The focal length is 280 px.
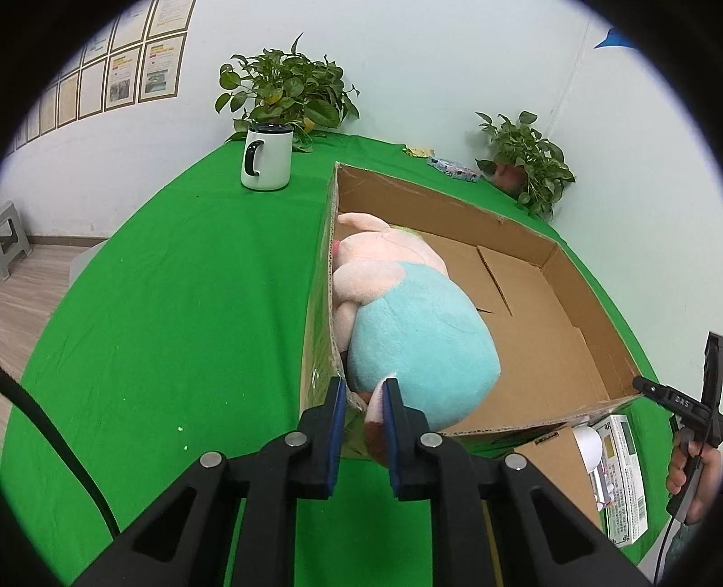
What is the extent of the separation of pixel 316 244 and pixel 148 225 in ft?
0.830

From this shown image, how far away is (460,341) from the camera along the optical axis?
0.143 meters

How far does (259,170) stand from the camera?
1.292ft

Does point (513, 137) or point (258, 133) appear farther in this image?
point (513, 137)

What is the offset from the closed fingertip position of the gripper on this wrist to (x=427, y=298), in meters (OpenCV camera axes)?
(0.036, -0.043, 0.024)

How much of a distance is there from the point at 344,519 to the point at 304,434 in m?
0.120

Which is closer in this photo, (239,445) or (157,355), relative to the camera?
(239,445)

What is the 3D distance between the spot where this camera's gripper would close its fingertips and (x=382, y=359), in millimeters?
16

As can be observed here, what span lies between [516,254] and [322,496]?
1.723 feet

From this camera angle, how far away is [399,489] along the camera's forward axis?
2.58 inches

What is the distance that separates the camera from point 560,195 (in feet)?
2.774

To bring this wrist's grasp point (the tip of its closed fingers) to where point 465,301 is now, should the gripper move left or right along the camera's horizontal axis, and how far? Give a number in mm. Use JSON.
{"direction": "right", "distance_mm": 63}

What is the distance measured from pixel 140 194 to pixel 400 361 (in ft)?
5.155

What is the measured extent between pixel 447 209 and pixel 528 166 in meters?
0.750

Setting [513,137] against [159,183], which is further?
[159,183]

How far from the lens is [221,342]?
0.706ft

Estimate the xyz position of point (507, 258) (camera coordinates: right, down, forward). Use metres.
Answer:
(0.263, -0.100, 0.455)

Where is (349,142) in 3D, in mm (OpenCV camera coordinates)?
(-49, -592, 833)

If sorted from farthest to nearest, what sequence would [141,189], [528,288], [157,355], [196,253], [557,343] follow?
[141,189], [528,288], [557,343], [196,253], [157,355]

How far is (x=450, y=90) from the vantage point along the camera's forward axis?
82.1cm

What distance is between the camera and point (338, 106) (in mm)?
766

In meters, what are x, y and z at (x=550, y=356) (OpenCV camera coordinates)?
(0.254, 0.059, 0.313)

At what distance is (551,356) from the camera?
0.314m

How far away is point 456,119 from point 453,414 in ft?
4.000

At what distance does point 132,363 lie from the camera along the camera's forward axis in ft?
0.560

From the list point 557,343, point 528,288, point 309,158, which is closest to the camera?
point 557,343

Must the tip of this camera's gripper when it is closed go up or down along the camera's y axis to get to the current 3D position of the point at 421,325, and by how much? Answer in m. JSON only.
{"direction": "up", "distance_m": 0.028}
